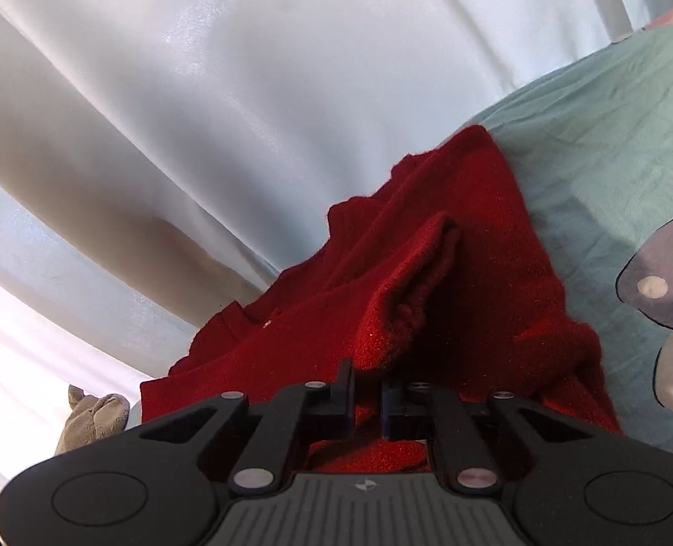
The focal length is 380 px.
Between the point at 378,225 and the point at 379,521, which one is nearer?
the point at 379,521

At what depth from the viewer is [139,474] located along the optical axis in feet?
0.176

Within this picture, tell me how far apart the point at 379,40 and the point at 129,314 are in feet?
1.587

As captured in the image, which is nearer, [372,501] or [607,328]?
[372,501]

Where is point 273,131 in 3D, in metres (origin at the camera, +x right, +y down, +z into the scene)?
(-0.066, -0.144, 0.366)

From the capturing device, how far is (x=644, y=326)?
0.432 feet

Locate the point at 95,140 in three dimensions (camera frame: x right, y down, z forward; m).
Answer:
(-0.265, -0.144, 0.336)

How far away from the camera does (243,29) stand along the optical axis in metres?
0.292

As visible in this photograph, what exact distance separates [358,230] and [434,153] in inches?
3.98

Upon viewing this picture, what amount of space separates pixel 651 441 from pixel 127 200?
1.619 feet

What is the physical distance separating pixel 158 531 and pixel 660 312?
19.8 cm

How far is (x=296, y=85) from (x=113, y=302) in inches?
15.44

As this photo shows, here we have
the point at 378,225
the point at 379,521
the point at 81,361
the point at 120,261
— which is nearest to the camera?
the point at 379,521

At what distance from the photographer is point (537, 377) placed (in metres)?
0.128

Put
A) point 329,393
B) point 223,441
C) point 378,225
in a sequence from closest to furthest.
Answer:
point 223,441, point 329,393, point 378,225

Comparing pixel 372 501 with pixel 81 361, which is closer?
pixel 372 501

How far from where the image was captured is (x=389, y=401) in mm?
98

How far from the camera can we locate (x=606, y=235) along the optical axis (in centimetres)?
17.2

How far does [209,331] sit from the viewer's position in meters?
0.444

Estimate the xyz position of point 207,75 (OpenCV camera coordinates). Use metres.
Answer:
(-0.128, -0.190, 0.317)

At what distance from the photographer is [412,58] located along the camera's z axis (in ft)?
1.064

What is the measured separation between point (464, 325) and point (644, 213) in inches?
5.07

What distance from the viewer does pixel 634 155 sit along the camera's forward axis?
17.9 centimetres
